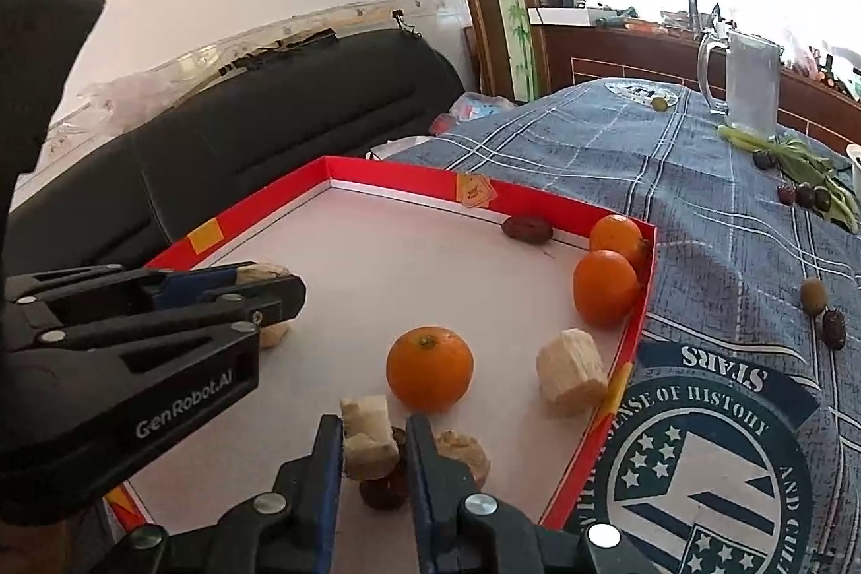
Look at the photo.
> compared to the tray @ (381, 241), is the orange @ (428, 363) closer to or farther from the camera?
closer
> The orange @ (428, 363) stays where it is. Does the tray @ (381, 241) need to move up or down in the image to get there?
down
> Would a 65 mm gap between the fingers be wide enough for the orange @ (428, 363)?
yep
